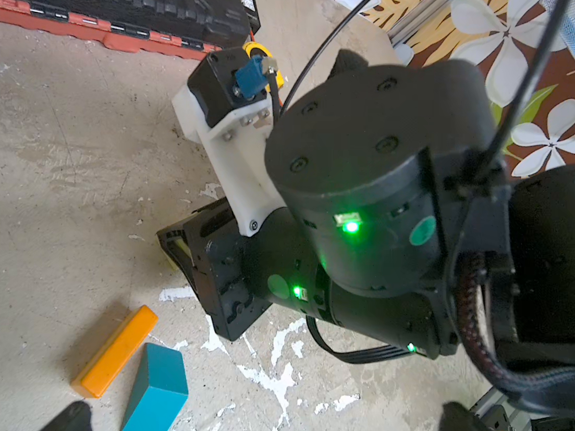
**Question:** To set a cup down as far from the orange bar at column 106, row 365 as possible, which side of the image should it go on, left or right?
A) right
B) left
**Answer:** A) right

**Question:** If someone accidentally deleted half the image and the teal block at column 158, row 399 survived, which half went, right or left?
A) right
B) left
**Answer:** A) right

